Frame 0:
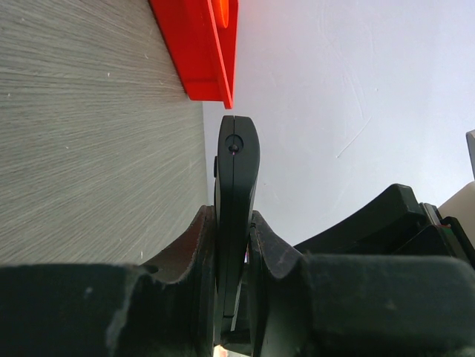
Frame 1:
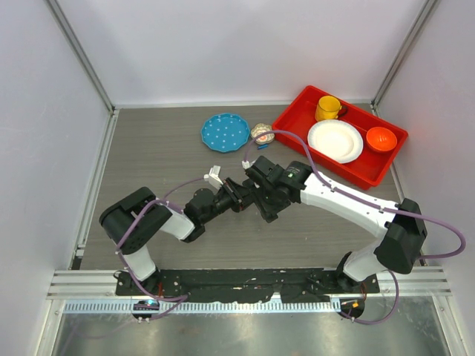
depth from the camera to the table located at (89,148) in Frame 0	24 centimetres
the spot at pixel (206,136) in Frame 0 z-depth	66 centimetres
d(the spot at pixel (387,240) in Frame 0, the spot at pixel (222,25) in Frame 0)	52 centimetres
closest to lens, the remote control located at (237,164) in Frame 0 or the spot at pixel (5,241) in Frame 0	the remote control located at (237,164) in Frame 0
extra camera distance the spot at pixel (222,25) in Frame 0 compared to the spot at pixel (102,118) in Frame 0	29 centimetres
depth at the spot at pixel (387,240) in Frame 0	16 centimetres
